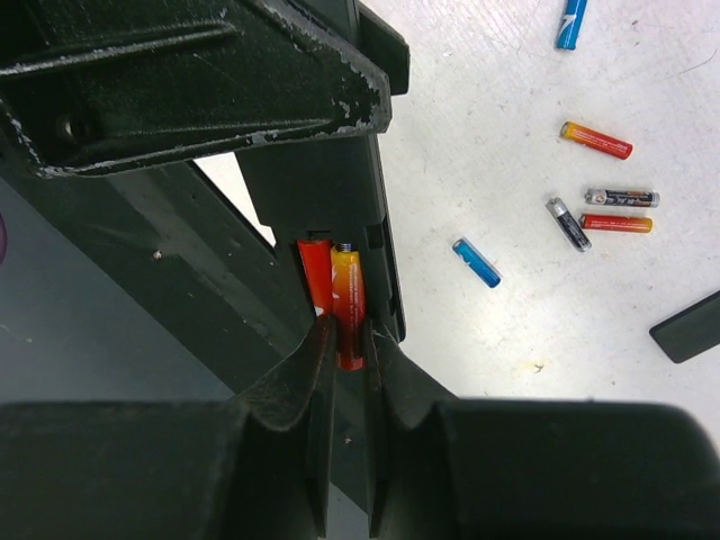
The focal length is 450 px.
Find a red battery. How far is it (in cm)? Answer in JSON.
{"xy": [313, 280], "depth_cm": 14.0}
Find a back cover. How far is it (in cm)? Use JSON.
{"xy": [689, 326], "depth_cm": 32.2}
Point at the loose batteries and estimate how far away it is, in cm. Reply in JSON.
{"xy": [596, 140], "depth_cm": 27.0}
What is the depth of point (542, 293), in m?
0.332
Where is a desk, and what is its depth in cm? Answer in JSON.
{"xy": [506, 101], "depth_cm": 27.7}
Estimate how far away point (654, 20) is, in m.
0.247
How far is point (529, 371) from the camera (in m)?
0.366
